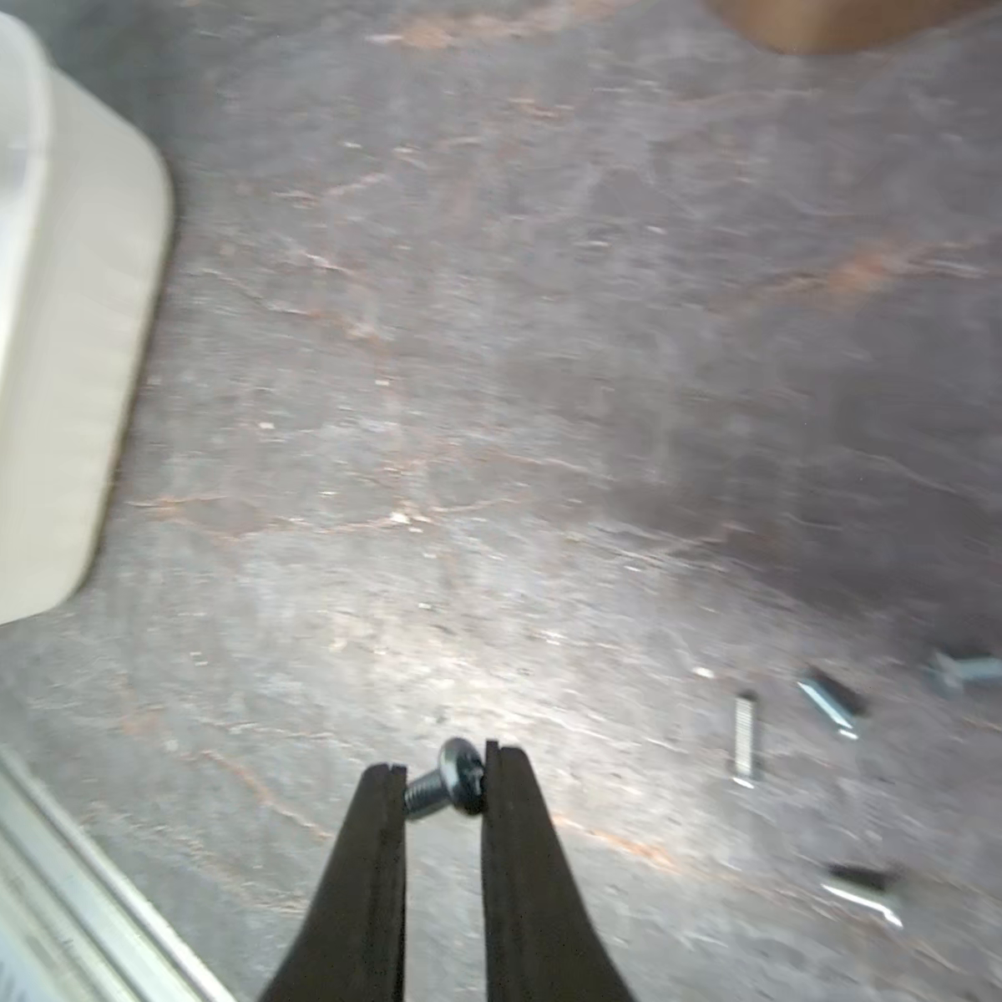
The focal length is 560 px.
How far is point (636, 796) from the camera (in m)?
0.177
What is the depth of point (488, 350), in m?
0.199
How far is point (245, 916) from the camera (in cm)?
24.2
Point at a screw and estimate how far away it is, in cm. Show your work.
Position in the image: (451, 784)
Opposite edges: (413, 780), (483, 774)
Apparent size = √((483 − 413)² + (780 − 774)²) = 70 px
True size ≈ 1.2 cm
Distance from the camera = focal length × true size / apparent size = 560 × 1.2 / 70 = 9.6 cm
